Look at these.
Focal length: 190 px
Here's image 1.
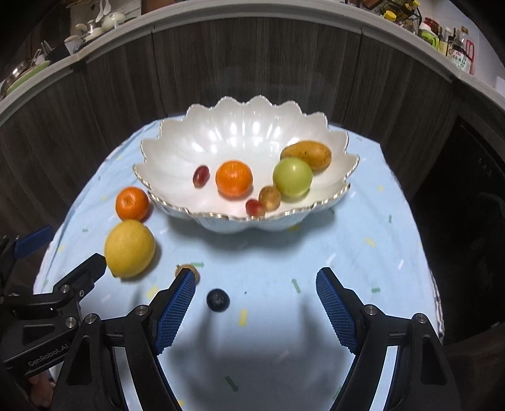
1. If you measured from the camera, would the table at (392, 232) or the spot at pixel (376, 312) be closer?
It looks like the spot at pixel (376, 312) is nearer.
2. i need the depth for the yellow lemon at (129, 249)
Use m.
Estimated at 0.153 meters.
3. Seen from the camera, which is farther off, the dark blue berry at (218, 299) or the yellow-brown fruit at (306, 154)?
I think the yellow-brown fruit.
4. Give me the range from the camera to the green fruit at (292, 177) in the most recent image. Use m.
I'd estimate 0.214 meters.
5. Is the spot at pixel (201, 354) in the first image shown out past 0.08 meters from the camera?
yes
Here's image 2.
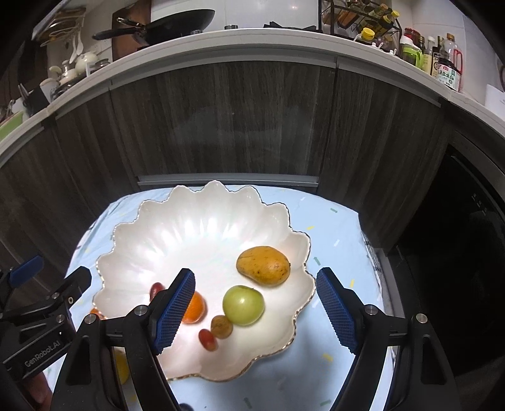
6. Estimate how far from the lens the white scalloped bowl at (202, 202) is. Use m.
Maybe 0.313 meters.
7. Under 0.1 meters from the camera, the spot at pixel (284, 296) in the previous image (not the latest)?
no
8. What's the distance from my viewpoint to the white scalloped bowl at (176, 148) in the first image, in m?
0.276 meters or so.
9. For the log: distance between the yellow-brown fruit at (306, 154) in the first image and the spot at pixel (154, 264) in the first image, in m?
That's roughly 0.229 meters.
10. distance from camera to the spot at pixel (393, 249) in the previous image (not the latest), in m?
Roughly 0.195 meters from the viewpoint.
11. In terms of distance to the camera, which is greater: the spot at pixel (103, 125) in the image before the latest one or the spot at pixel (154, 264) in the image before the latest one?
The farther one is the spot at pixel (103, 125) in the image before the latest one.
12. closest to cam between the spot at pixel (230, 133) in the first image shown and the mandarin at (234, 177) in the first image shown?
Should be the mandarin at (234, 177) in the first image shown.
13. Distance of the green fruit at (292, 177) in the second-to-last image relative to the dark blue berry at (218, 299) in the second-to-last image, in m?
roughly 0.151 meters
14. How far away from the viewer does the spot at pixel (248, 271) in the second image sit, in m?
It's about 0.238 meters away.
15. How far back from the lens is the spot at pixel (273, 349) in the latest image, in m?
The depth is 0.150 meters.
